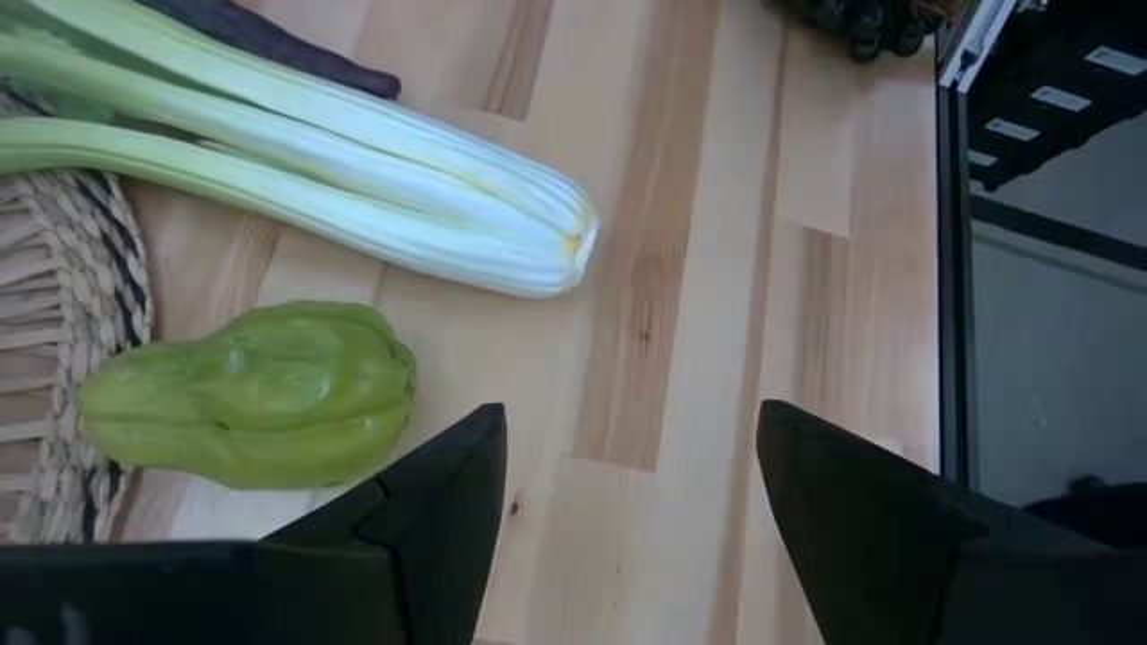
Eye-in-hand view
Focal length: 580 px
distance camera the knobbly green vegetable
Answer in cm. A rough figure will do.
17 cm
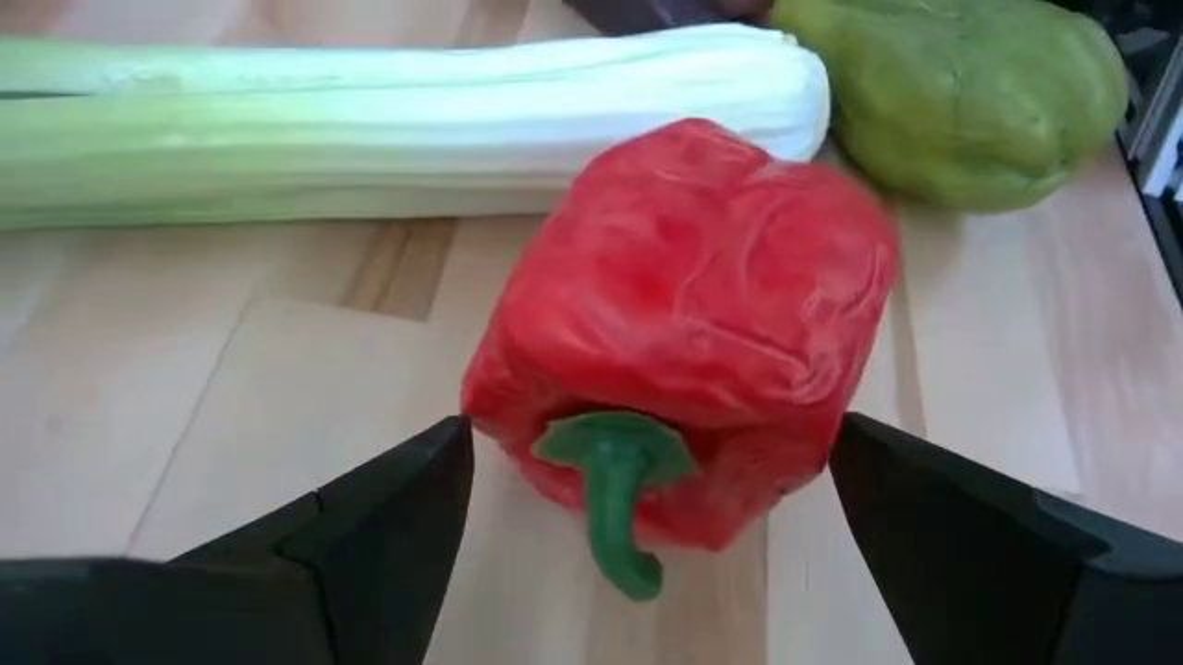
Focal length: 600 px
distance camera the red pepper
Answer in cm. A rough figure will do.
8 cm
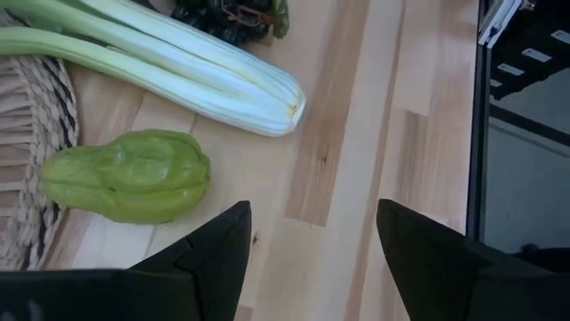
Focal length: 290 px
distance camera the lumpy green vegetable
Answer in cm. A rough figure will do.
17 cm
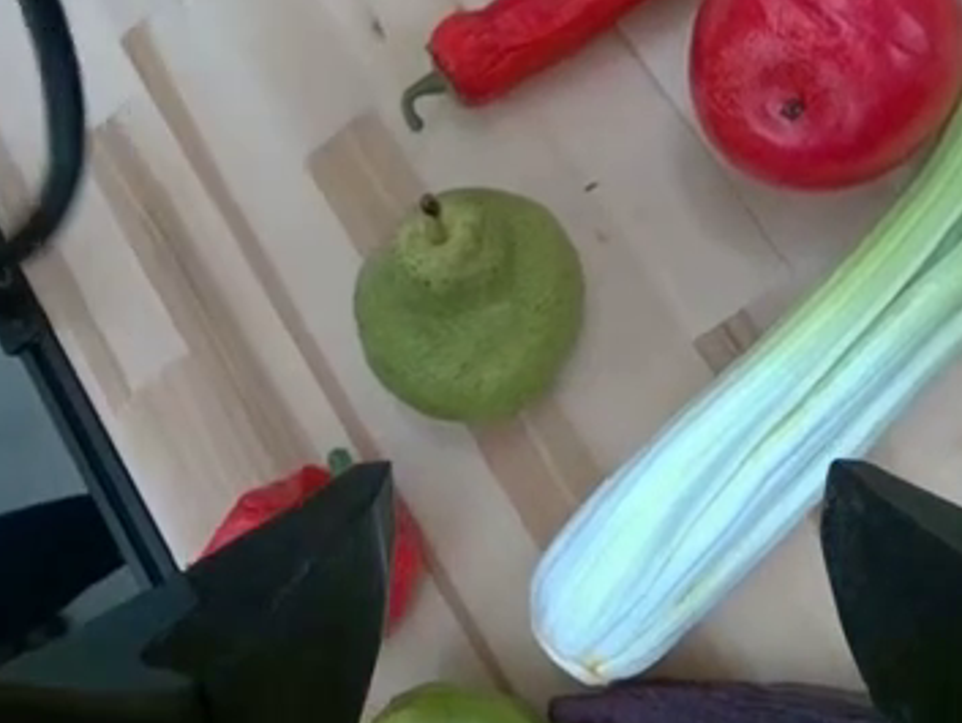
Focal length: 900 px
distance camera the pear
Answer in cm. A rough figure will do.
27 cm
